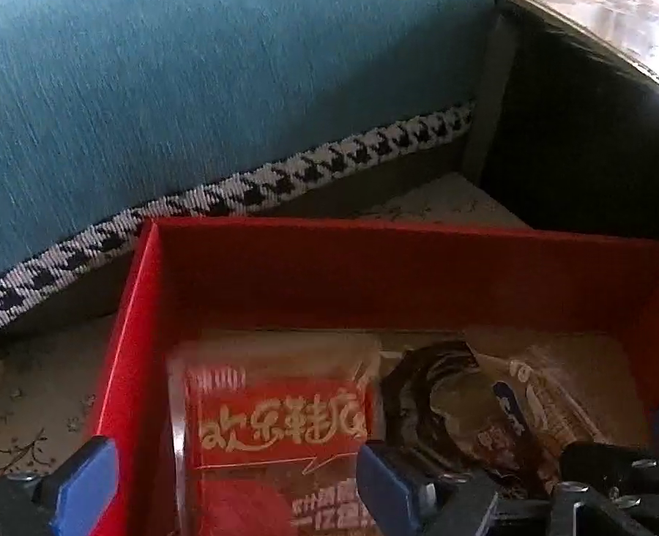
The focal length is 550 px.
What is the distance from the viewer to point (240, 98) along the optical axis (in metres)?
0.227

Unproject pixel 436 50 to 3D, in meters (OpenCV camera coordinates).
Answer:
(0.061, -0.118, 0.278)

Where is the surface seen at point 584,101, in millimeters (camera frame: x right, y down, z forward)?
(143, -93, 269)

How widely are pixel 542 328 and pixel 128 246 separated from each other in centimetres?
21.2

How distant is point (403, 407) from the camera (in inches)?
9.20

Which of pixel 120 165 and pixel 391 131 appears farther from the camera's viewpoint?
pixel 391 131

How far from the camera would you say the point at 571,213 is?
1.038ft

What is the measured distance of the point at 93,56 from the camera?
19.4cm

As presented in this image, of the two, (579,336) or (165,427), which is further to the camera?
(579,336)

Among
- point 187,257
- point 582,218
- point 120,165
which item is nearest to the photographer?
point 120,165

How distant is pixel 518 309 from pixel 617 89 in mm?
125

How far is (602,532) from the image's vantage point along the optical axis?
3.17 inches

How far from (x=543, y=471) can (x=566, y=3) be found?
0.239 meters

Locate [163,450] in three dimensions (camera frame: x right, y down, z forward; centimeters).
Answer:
(-7.0, 7.8, 21.7)

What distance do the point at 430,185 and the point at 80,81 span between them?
235mm

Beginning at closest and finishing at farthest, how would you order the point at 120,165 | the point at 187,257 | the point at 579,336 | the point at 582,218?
the point at 120,165 → the point at 187,257 → the point at 579,336 → the point at 582,218

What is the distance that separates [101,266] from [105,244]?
0.037 ft

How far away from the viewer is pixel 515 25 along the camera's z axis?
0.284m

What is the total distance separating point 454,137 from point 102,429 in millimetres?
262

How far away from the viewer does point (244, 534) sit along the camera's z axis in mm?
166

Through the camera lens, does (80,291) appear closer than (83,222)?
No

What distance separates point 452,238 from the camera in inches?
9.22

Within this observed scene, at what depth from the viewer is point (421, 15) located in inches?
10.35
